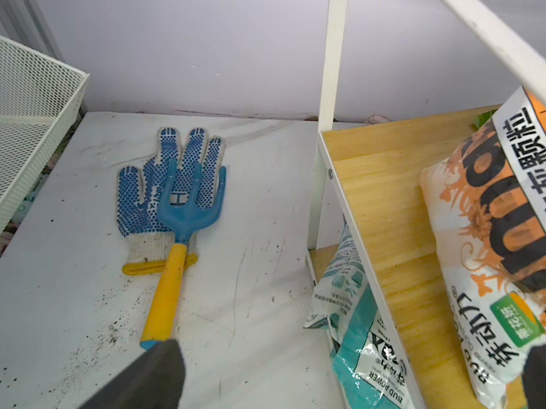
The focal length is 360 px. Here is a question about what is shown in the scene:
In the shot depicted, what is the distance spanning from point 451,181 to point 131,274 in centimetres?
37.9

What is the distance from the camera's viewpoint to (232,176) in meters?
0.533

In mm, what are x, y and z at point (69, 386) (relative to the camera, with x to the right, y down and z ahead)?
(-176, 152, 405)

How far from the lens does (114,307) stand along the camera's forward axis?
1.457ft

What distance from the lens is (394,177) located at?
0.247 metres

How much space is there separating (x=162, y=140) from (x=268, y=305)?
279 mm

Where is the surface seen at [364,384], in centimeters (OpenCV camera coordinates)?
(7.1, 12.7, 28.1)

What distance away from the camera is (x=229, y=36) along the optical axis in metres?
0.499

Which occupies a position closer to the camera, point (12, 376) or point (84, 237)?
point (12, 376)

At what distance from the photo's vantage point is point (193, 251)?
473mm

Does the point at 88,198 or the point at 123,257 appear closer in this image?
the point at 123,257

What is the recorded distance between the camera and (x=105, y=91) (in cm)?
60.1

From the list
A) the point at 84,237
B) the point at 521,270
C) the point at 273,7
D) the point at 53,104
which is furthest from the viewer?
the point at 84,237

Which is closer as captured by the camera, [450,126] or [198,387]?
[450,126]

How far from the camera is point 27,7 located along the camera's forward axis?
501 mm

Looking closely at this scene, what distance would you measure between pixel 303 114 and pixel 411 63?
0.190 meters

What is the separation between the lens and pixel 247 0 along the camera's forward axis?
0.457 metres

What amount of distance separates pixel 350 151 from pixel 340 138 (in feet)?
0.048

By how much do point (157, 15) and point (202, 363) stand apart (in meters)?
0.395

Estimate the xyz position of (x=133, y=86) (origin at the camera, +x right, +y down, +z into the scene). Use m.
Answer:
(-0.200, -0.168, 0.587)

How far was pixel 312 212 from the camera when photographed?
0.371 m

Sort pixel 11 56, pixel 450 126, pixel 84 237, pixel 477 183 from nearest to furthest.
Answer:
pixel 477 183 → pixel 450 126 → pixel 11 56 → pixel 84 237

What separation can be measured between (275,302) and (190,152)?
23.8cm
